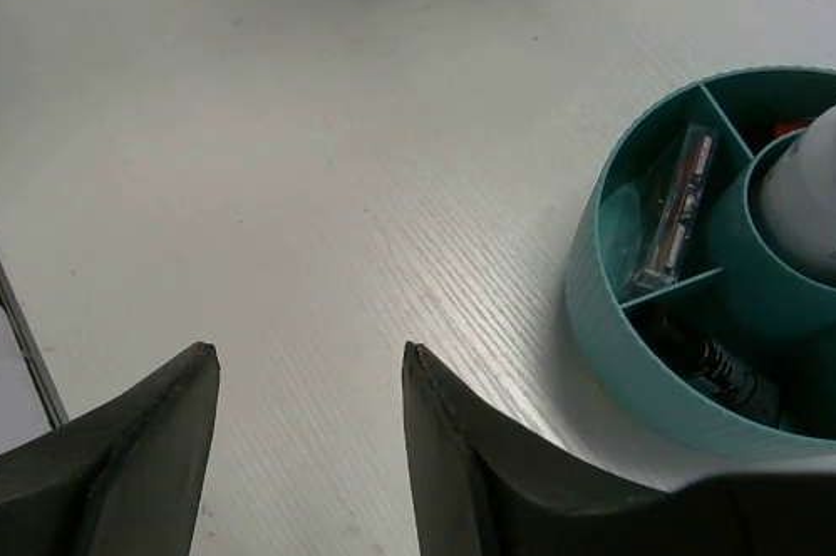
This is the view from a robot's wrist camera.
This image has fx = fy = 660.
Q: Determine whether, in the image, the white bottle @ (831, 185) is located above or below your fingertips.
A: above
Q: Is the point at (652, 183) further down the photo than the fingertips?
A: no
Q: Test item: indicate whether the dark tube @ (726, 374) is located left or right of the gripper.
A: right
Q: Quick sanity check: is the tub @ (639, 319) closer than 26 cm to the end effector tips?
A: yes
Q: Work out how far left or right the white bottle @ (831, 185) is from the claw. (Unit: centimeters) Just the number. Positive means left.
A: -14.8
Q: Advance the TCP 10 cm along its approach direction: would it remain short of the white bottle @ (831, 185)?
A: no
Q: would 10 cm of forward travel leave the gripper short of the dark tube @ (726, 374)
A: no
